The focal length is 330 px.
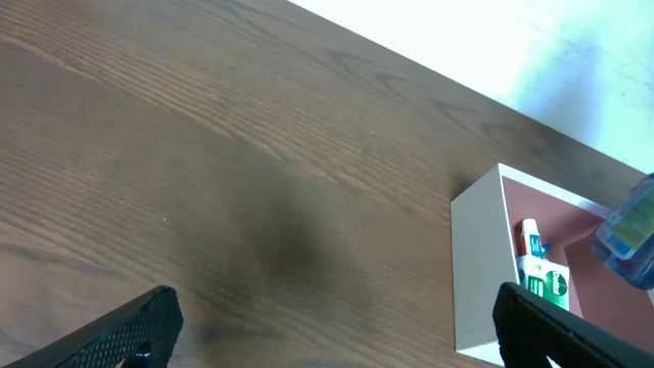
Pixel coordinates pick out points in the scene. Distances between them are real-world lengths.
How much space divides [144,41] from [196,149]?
18.8 cm

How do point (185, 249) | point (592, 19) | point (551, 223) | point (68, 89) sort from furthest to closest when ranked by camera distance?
point (592, 19) → point (551, 223) → point (68, 89) → point (185, 249)

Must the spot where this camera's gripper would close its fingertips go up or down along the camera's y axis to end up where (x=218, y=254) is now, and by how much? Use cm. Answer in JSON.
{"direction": "down", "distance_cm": 3.2}

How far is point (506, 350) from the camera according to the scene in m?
0.075

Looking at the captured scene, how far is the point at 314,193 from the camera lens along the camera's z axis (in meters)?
0.384

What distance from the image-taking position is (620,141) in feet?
2.067

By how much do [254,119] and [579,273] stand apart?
46.7cm

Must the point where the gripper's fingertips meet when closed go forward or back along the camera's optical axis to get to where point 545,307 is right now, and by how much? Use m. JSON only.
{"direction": "back", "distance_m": 0.021}

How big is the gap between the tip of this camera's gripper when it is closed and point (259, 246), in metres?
0.244

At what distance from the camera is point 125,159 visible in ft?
1.086

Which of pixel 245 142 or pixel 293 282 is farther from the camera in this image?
pixel 245 142

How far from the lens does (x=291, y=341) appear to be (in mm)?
290

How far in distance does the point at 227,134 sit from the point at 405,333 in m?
0.291

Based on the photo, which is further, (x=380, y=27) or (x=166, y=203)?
(x=380, y=27)

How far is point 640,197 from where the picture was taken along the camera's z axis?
340mm

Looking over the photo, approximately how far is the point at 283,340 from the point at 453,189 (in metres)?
0.305

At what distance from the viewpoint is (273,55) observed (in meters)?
0.498

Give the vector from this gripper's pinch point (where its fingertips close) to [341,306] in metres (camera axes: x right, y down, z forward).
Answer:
(0.013, 0.085, 0.227)

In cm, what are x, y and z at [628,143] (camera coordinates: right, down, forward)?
(57.3, -7.8, 62.9)

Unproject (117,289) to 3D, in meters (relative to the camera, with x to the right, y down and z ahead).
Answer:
(-0.174, 0.086, 0.268)

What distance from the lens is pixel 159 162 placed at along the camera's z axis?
1.125 feet

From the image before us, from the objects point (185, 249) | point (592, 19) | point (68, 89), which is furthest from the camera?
point (592, 19)

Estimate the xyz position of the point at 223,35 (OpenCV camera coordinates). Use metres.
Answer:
(-0.157, -0.220, 0.487)

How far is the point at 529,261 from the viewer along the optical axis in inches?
14.84

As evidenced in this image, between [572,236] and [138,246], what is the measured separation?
0.516 m

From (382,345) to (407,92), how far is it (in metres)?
0.401

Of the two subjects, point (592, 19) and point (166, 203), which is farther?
point (592, 19)
